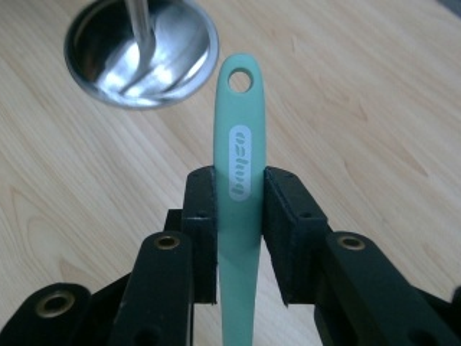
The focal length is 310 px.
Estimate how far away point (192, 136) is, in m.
0.274
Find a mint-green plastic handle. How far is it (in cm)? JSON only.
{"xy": [239, 134], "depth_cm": 9.7}
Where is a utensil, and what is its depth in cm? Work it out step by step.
Pixel: (141, 46)
Edge pixels: (65, 54), (218, 54)
Apparent size = 218 − 65 = 153 px
Actual size ≈ 14.4 cm
Distance = focal length × actual size ÷ apparent size = 310 × 14.4 ÷ 153 = 29.2 cm
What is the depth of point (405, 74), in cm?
31.4
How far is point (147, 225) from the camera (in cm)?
24.4
